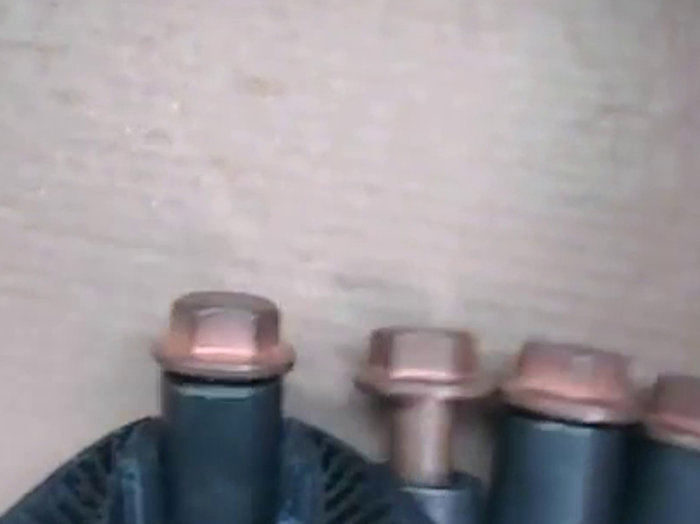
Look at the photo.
the black sleeve @ x=219, y=423 / the copper bolt @ x=225, y=335 distance	13 mm
direct distance the spot at pixel x=49, y=461–the spot at pixel x=519, y=347	92 mm
foreground pick, the spot at pixel x=638, y=442 vs the black sleeve @ x=219, y=423	the black sleeve @ x=219, y=423
line length the spot at pixel x=326, y=238 to the spot at pixel x=612, y=504	66 mm
